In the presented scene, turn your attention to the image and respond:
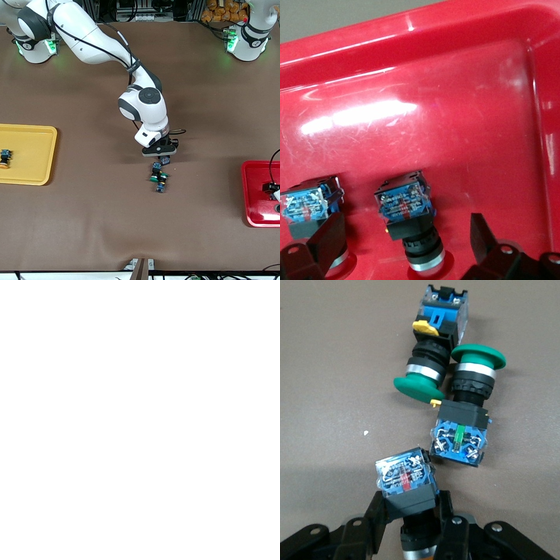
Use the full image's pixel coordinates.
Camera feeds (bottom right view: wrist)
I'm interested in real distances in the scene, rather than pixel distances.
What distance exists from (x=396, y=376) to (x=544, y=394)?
0.383 feet

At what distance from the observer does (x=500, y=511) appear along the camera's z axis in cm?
15.9

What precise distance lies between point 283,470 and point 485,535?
17.5 centimetres

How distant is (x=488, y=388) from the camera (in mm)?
143

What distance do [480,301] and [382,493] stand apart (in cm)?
17.4

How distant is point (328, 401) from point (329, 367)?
0.031m

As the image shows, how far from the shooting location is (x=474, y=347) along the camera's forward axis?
0.140 metres

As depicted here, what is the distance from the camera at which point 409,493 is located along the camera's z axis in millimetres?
139

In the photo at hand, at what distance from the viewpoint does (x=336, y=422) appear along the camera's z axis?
0.194 m

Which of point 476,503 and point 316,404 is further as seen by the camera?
point 316,404

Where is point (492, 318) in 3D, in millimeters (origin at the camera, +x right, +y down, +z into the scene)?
(61, -85, 186)

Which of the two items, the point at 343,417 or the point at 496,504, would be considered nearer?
the point at 496,504

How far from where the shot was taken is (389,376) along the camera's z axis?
190 mm

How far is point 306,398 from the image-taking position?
0.205 m

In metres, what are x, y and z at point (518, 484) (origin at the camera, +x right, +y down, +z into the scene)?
(0.072, 0.046, 0.160)

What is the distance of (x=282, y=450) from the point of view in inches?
7.92

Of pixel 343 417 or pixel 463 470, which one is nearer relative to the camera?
pixel 463 470

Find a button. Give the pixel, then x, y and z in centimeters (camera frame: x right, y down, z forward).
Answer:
[404, 479], at (-1.0, 3.8, 14.4)
